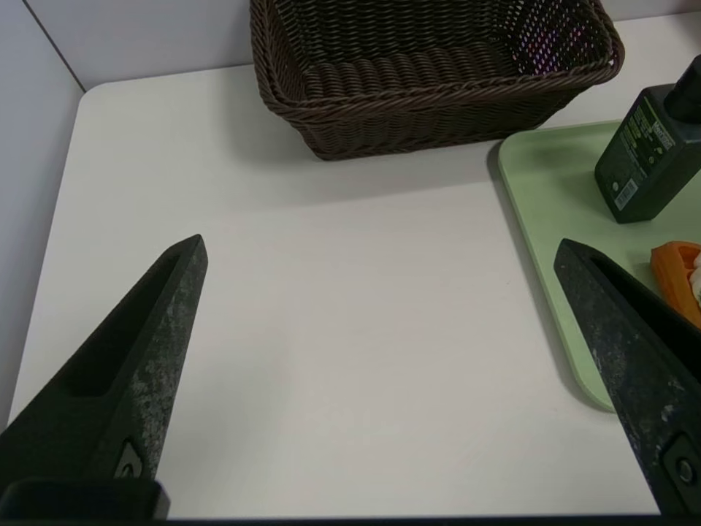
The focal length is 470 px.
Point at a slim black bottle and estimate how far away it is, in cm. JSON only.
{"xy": [669, 137], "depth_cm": 33.1}
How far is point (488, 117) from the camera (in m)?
0.417
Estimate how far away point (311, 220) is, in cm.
43.0
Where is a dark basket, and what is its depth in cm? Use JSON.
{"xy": [393, 75], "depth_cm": 50.5}
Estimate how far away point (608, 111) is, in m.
0.477
